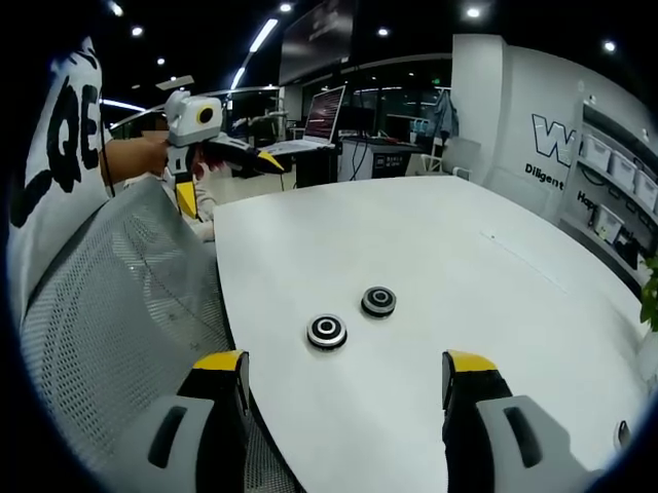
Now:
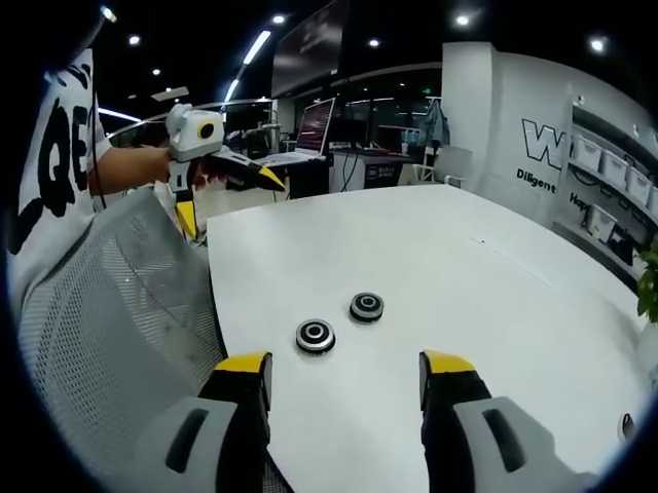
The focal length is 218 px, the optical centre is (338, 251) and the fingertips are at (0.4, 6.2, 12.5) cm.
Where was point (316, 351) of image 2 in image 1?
[327, 347]
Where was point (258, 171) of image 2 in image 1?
[257, 154]
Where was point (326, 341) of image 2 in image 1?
[338, 337]
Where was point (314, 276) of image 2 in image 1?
[323, 269]
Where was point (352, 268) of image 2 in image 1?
[362, 260]
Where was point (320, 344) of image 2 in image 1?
[331, 340]
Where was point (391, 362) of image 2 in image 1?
[403, 358]
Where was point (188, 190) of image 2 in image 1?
[187, 172]
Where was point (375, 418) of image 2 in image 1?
[388, 415]
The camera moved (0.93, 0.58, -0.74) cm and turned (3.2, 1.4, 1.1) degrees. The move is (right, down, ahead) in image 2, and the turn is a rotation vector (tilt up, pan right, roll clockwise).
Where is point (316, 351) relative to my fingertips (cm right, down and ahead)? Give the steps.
In image 1: (327, 347)
Lens distortion: too large to triangulate
Depth: about 21.1 cm
Right of the camera: about -2.3 cm
Down from the camera: about 10.5 cm
From the fingertips = (right, down, depth) - fingertips = (-2.3, 10.5, 21.1) - (0.4, 6.2, 12.5) = (-2.7, 4.3, 8.6) cm
Would the fingertips close on that exact spot? no
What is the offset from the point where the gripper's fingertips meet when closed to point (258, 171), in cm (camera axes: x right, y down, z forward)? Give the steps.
In image 1: (257, 154)
Lens distortion: too large to triangulate
Depth: about 28.5 cm
Right of the camera: about -11.6 cm
Down from the camera: about -11.7 cm
From the fingertips = (right, down, depth) - fingertips = (-11.6, -11.7, 28.5) - (0.4, 6.2, 12.5) = (-12.0, -17.9, 16.0) cm
Would the fingertips close on that exact spot? no
